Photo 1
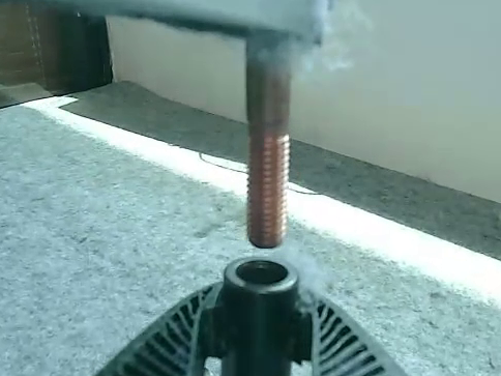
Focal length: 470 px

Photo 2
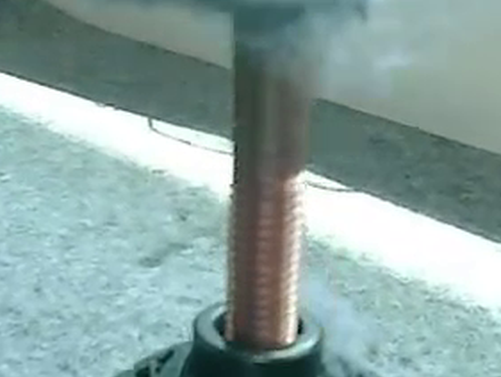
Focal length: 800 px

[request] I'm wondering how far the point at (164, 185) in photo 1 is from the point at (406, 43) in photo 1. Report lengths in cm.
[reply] 27.8 cm
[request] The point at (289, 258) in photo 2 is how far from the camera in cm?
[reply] 10.7 cm
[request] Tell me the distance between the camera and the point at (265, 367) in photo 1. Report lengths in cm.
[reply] 11.3 cm
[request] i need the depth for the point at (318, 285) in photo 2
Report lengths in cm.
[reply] 37.9 cm
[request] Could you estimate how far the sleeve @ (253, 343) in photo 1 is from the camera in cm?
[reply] 11.1 cm
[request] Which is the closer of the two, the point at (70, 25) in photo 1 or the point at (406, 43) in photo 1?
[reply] The point at (406, 43) in photo 1
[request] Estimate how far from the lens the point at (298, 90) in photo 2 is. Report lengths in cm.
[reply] 10.3 cm
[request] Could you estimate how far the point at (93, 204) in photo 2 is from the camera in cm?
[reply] 44.2 cm
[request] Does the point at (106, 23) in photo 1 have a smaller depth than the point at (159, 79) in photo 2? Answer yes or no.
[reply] No
